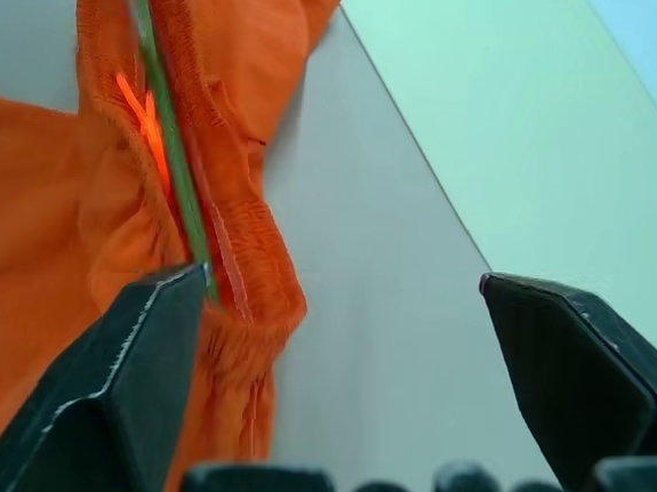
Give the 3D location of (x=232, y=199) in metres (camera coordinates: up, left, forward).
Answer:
(0.018, 0.038, 0.177)

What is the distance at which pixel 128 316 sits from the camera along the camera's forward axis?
0.221ft

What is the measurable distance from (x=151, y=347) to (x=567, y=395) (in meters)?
0.066

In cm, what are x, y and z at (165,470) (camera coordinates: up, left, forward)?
(-3.7, 2.7, 7.2)

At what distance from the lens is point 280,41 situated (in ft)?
0.860

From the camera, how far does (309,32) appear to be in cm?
30.4

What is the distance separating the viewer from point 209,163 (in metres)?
0.180

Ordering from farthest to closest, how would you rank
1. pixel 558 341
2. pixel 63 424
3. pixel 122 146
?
pixel 122 146 → pixel 558 341 → pixel 63 424

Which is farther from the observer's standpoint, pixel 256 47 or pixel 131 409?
pixel 256 47

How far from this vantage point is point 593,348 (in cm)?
6.6

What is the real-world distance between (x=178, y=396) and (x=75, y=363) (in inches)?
0.93

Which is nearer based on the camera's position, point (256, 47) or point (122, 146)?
point (122, 146)

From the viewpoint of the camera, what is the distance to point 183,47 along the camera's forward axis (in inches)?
6.44

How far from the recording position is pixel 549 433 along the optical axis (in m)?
0.077

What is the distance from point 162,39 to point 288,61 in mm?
105

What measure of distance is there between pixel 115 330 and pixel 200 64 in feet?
0.408

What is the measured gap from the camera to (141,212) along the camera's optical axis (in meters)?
0.138

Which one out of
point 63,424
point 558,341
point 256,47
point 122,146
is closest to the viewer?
point 63,424

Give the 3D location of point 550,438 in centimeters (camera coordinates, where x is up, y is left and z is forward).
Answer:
(-3.3, -3.7, 7.6)

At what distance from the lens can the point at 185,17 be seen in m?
0.156

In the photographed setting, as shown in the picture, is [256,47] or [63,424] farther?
[256,47]
